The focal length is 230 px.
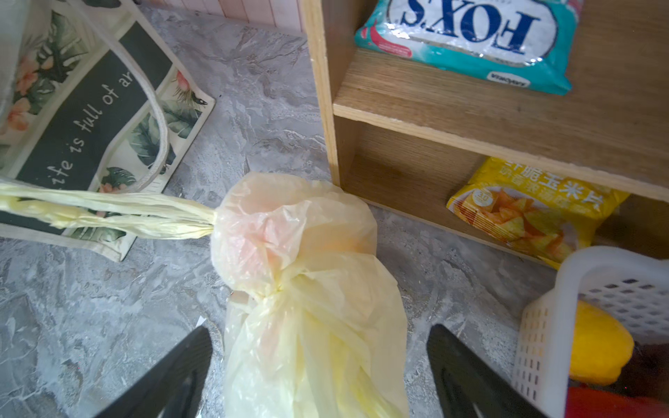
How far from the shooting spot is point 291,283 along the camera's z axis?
138 mm

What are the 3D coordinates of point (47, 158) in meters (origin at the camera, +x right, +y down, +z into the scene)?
(-0.315, -0.051, 0.271)

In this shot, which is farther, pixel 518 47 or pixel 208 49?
pixel 208 49

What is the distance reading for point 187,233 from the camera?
17.2 centimetres

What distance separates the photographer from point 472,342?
0.255 m

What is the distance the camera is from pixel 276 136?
1.260ft

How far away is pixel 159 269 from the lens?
0.337m

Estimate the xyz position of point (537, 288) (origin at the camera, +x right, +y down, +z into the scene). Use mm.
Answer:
(248, 88, 263)

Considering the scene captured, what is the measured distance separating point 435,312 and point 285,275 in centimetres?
21.7

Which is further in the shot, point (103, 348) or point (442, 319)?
point (103, 348)

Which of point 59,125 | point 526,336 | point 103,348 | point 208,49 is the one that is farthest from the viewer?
point 208,49

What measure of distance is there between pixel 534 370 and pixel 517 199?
15.4 cm

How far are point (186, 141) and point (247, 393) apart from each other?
1.285 feet

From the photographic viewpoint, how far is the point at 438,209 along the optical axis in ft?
0.947

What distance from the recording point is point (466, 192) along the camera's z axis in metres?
0.272

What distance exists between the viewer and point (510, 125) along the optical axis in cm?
14.8

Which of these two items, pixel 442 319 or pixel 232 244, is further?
pixel 442 319

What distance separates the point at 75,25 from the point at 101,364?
38.4 cm

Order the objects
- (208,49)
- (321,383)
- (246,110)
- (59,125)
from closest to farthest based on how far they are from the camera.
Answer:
(321,383), (59,125), (246,110), (208,49)

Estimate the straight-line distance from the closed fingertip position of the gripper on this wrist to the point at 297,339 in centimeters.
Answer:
3.9

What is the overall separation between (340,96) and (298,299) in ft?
0.445

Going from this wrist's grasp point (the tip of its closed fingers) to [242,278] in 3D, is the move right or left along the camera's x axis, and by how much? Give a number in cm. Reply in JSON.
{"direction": "left", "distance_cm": 4.3}

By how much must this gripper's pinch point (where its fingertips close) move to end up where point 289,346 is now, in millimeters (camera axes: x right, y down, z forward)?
(-14, 21, 32)

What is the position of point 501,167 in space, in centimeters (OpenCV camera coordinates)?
(21.5, -4.2, 27.3)

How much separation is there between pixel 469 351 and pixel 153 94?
424 mm

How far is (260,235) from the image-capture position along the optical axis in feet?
0.443

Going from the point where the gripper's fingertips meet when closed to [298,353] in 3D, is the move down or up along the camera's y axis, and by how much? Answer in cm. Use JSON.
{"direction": "down", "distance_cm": 2.5}
